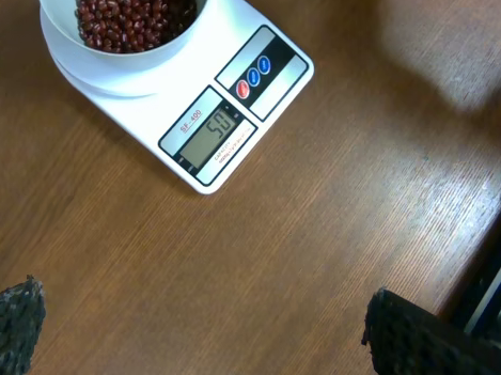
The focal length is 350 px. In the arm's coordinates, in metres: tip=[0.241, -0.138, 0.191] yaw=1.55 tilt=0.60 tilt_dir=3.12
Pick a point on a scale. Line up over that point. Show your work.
Scale: pixel (200, 106)
Going straight down, the gripper lands at: (208, 258)
Gap right in the image ≈ -0.009 m
Gap up in the image ≈ 0.125 m
Image right, in the arm's axes = (cos(yaw), sin(yaw)) = (cos(1.55), sin(1.55)) = (0.021, 1.000)
Image up, in the arm's axes = (-sin(yaw), cos(yaw)) = (-1.000, 0.021)
Move = gap right × image right + gap up × image up = -0.009 × (0.021, 1.000) + 0.125 × (-1.000, 0.021) = (-0.125, -0.006) m
New position = tip + move = (0.241, -0.138) + (-0.125, -0.006) = (0.116, -0.144) m
Distance to move = √((-0.125)² + (-0.006)²) = 0.125 m
Lined up already (within 0.02 m)? 0.125 ≥ 0.02, so no
